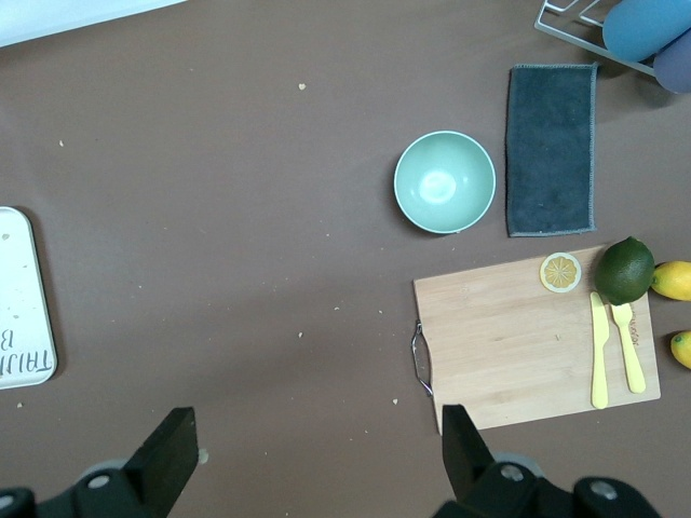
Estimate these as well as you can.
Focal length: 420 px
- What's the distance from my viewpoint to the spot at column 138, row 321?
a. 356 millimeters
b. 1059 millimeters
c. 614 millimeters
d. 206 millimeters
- c. 614 millimeters
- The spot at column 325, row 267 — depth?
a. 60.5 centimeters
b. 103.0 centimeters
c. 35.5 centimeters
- a. 60.5 centimeters
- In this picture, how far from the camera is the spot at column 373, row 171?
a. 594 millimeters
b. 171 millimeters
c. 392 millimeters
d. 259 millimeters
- a. 594 millimeters
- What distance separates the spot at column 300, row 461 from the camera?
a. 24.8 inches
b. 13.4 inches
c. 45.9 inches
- a. 24.8 inches
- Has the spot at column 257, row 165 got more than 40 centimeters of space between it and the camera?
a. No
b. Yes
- b. Yes
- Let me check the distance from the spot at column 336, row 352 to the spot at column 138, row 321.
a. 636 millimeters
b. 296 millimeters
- b. 296 millimeters
